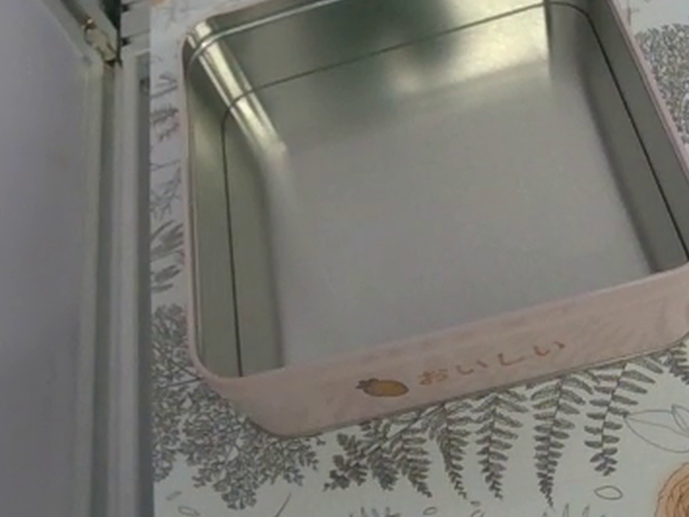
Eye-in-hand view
> In three-dimensional space, how far apart are the spot at [552, 409] and the spot at [160, 383]?
16.2 centimeters.
> Tell me which of the spot at [160, 383] and the spot at [410, 481] is more distant from the lens.
The spot at [160, 383].
> Judging from the image, how far is the spot at [131, 271] from the spot at [410, 481]?
18.2 centimeters.
> Report the depth value at the spot at [451, 41].
39.7 centimeters.
> distance from camera to the spot at [651, 158]?
32.6 centimeters.
> Quick one: depth of the spot at [6, 512]?
34.1 centimeters.
> Looking at this photo, what's the depth of the spot at [552, 409]?
30.5 centimeters.
> Measure how far the spot at [651, 158] and the spot at [451, 41] are from each other.
11.8 centimeters.
